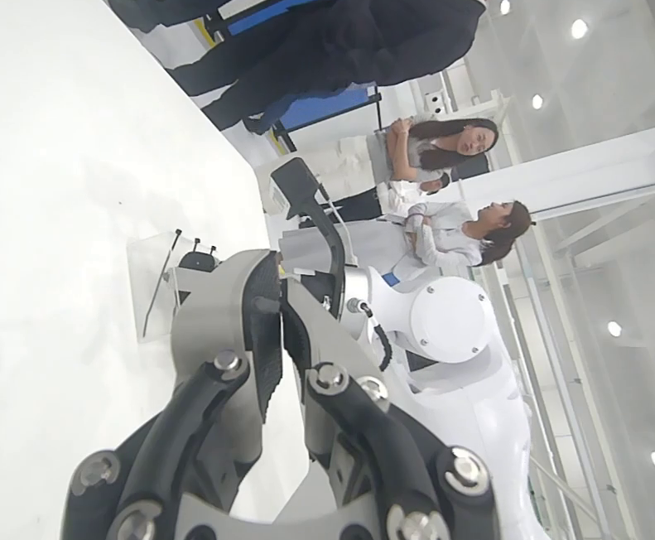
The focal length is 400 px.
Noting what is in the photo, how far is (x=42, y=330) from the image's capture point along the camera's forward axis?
22.4 centimetres

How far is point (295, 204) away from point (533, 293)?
4408 millimetres

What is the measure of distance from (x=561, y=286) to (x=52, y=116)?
4654 millimetres

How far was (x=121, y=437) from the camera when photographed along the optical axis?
273 millimetres

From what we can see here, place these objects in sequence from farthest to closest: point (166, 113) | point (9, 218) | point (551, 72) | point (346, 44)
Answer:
point (551, 72) > point (346, 44) > point (166, 113) > point (9, 218)

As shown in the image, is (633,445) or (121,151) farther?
(633,445)

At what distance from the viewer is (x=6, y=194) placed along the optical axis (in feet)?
0.70

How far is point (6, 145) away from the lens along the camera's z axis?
0.22 m

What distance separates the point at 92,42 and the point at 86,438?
34.4cm

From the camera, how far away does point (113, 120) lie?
34.1cm

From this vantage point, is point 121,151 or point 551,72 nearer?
point 121,151

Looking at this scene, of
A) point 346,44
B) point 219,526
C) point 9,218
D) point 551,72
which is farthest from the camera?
point 551,72

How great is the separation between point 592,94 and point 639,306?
1.76 m

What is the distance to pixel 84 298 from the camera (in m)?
0.27

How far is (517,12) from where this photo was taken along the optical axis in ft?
12.63

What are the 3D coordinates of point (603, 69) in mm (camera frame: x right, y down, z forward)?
(2079, -1524, 3159)

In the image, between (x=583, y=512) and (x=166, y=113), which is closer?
(x=166, y=113)

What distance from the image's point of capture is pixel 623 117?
10.190ft

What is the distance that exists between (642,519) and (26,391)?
502.8 centimetres

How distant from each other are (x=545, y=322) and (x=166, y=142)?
174.73 inches

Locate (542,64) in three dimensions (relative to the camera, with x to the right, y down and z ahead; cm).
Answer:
(191.7, -184.6, 370.4)

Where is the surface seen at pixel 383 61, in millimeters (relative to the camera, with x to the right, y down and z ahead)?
(161, -602, 1145)

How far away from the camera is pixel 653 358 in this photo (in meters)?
3.42
